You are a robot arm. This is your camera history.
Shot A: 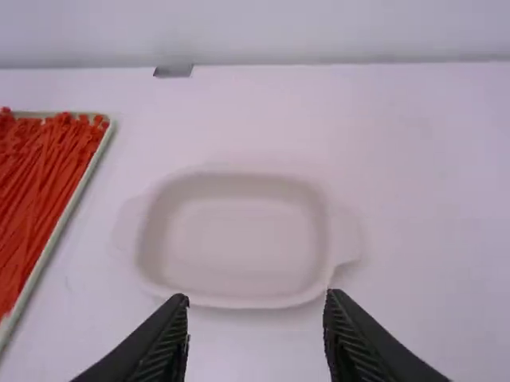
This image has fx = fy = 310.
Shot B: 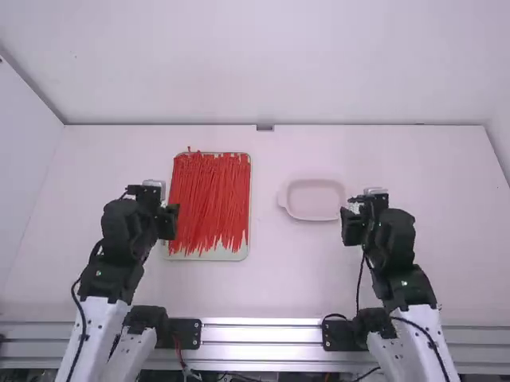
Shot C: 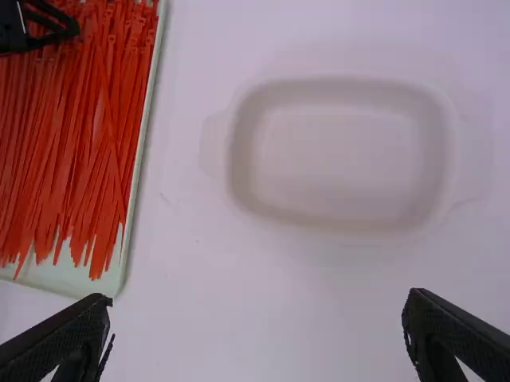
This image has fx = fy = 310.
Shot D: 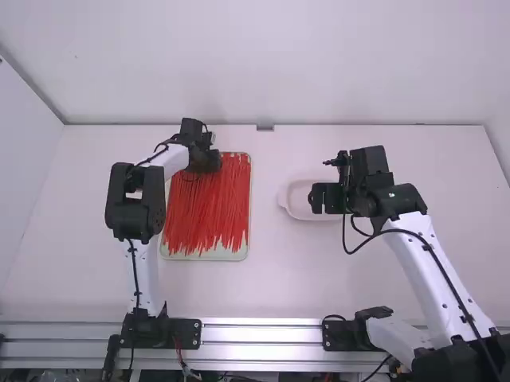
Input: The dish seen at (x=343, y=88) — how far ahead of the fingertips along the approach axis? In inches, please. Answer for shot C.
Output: 9.0
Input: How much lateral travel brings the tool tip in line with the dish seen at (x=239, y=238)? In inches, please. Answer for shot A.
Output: left: 0.8
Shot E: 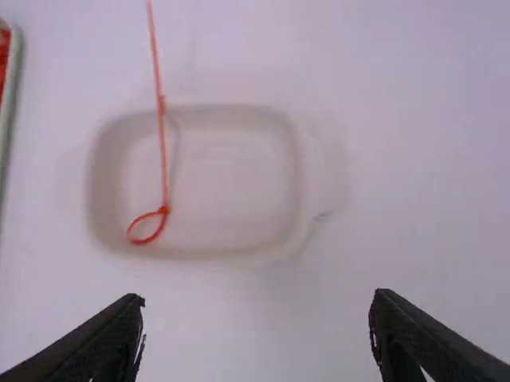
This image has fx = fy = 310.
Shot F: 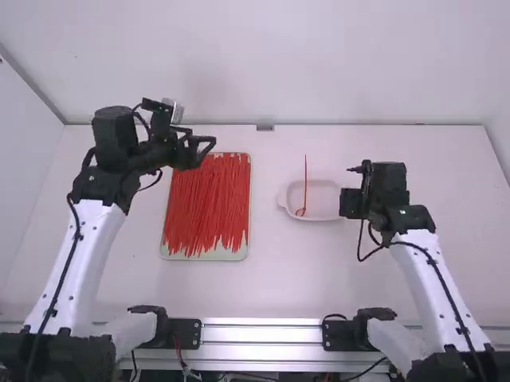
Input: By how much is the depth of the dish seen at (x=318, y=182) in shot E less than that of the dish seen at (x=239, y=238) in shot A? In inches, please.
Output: 3.2
